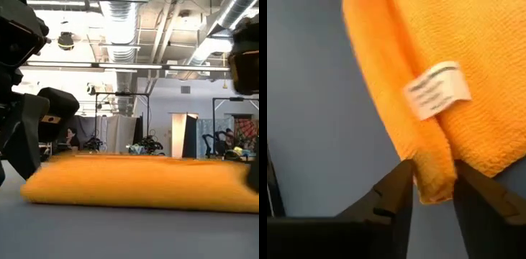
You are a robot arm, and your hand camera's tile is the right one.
How far left or right of the fingertips is the towel at (523, 79)? In centimetres, please. Roughly is fine. -> 4 cm to the right
the white tag at (437, 91) less than 6.9 cm from the end effector fingertips
Write 1 for yes and 0 for no. -> 1
